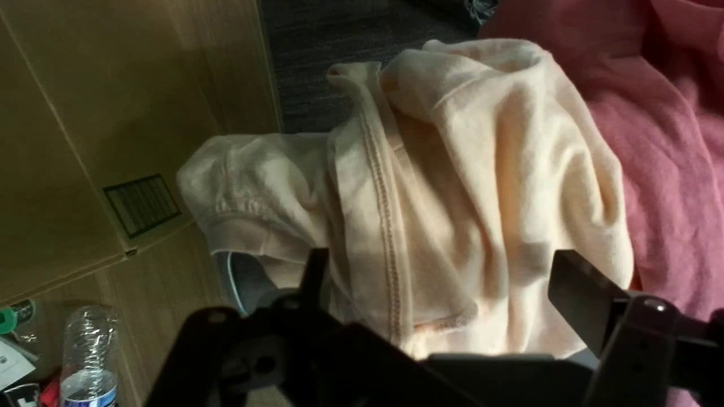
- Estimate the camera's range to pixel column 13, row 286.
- About 11.0 in from the camera.
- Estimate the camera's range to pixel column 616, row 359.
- About 3.4 in from the camera.
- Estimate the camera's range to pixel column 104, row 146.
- About 11.5 in from the camera.
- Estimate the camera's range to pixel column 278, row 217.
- About 6.9 in from the camera.
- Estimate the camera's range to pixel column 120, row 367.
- About 23.7 in from the camera.
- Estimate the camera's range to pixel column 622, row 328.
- About 3.8 in from the camera.
